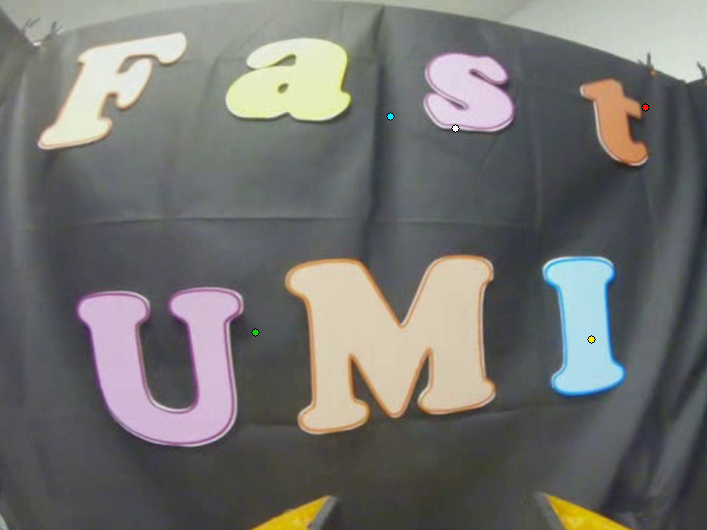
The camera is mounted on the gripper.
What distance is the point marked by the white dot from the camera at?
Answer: 906 mm
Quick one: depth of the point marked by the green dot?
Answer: 720 mm
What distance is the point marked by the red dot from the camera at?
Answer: 1097 mm
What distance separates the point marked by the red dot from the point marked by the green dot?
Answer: 1323 mm
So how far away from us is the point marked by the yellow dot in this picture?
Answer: 828 mm
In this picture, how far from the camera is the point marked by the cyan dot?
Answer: 879 mm
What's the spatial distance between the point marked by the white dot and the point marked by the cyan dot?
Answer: 145 mm
